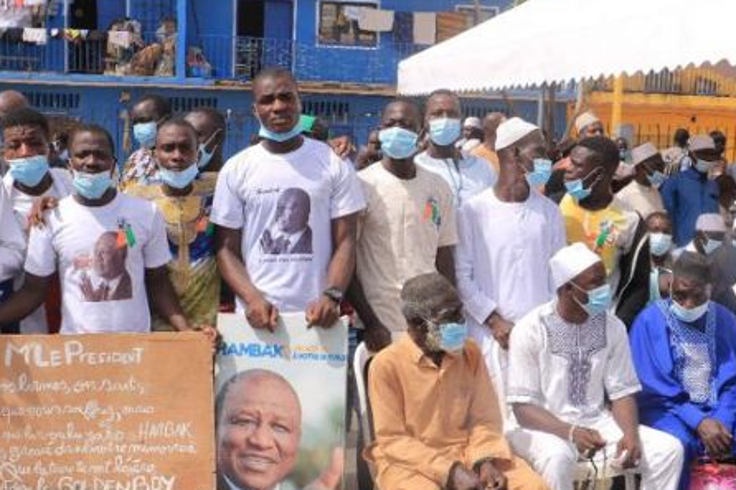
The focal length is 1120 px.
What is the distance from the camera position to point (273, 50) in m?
26.9

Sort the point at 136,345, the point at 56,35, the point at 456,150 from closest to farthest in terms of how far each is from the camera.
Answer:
the point at 136,345
the point at 456,150
the point at 56,35

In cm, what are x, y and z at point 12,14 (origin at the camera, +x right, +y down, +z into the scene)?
(-781, -506, 2508)

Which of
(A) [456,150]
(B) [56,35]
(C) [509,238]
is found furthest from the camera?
(B) [56,35]

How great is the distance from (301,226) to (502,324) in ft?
3.74

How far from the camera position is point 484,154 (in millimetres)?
7219

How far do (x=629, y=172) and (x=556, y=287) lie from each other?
9.81 feet

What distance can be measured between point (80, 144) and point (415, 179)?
1.48 meters

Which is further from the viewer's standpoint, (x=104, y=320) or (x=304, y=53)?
(x=304, y=53)

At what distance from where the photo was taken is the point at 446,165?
20.1 ft

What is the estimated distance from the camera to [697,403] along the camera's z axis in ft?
16.6

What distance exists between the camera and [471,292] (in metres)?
5.23

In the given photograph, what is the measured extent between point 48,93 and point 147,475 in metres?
22.4

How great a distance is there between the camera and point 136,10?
86.2ft

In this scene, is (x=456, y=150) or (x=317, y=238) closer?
(x=317, y=238)

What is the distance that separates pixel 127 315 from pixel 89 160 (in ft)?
2.09

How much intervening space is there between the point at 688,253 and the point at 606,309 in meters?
0.58

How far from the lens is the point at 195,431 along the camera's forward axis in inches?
176

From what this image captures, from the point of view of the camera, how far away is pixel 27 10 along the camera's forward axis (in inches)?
991

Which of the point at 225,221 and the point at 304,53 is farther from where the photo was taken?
the point at 304,53

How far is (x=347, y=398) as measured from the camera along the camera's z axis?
4847mm

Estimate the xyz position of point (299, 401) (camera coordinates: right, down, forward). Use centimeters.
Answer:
(-28, 63, 451)

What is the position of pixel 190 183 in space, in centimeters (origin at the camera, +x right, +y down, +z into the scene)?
(-77, -26, 493)
